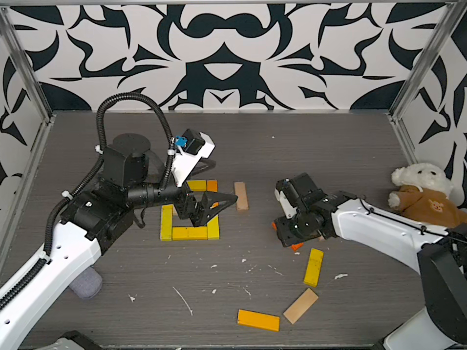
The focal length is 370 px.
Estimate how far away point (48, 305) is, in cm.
46.5
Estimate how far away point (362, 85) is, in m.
1.200
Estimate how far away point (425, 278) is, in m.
0.479
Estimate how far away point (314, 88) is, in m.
1.207
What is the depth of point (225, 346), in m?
0.801
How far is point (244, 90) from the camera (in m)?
1.221
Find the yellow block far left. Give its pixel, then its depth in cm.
(166, 227), 94.3 cm
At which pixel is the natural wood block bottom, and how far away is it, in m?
(302, 305), 0.839 m
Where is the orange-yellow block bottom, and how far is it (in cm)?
(257, 320), 82.0 cm
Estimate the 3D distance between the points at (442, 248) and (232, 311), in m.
0.498
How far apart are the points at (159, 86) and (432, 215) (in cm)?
85.1
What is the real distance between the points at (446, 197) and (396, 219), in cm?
50.4
